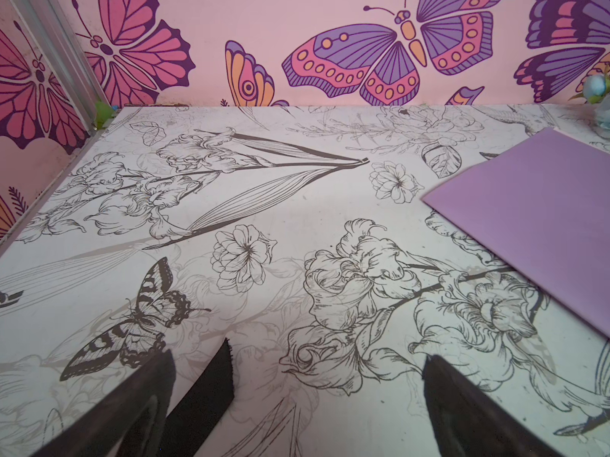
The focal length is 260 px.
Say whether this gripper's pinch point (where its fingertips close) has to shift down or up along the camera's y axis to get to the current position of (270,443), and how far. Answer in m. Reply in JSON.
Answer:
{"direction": "down", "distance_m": 0.061}

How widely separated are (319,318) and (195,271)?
0.104 meters

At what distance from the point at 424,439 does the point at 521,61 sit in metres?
0.504

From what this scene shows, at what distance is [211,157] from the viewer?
0.298 meters

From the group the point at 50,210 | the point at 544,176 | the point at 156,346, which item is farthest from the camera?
the point at 544,176

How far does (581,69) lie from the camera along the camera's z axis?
1.359ft

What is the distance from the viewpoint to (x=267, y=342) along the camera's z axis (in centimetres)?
17.4

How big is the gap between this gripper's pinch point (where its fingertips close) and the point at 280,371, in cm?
7.8

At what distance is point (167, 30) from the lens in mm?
339

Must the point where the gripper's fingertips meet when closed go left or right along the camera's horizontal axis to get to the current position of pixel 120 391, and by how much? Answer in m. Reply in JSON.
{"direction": "left", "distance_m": 0.049}

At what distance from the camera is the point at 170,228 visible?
23.2 cm

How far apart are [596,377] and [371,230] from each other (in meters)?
0.164

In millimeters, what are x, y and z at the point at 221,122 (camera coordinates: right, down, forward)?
(-117, -138, 350)

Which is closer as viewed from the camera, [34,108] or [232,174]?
[232,174]

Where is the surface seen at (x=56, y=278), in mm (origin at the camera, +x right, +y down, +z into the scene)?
(-197, 37, 196)

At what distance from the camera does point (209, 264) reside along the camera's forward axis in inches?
8.25

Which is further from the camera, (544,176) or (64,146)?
(64,146)

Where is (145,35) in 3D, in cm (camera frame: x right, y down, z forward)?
(-22.0, -24.9, 34.1)

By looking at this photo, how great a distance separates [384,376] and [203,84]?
0.425 metres

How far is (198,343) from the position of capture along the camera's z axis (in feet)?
0.565

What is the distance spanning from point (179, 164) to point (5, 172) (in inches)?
7.53

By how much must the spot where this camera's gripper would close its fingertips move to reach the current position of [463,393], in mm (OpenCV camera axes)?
(48, -6, -20)

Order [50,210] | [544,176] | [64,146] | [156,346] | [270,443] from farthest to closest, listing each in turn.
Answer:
[64,146] > [544,176] > [50,210] > [156,346] > [270,443]

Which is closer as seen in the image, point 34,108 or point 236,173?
point 236,173

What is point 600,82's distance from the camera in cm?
35.7

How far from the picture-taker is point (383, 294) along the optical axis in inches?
7.85

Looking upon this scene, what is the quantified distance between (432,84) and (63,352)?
52.6cm
